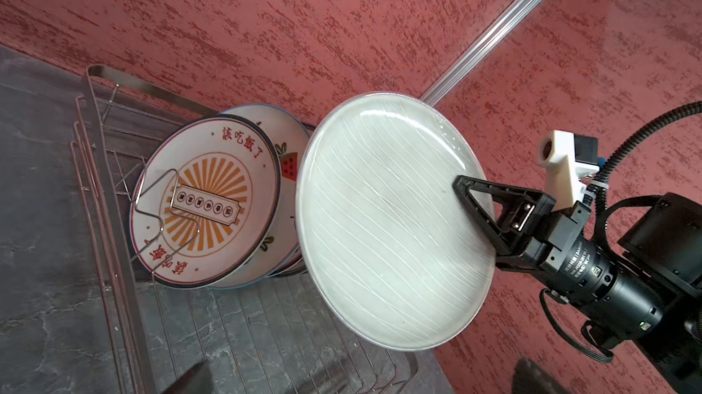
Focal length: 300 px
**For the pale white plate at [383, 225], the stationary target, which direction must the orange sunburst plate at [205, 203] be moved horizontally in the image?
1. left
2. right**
2

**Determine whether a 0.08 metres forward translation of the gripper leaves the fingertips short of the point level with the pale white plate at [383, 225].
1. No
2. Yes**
2

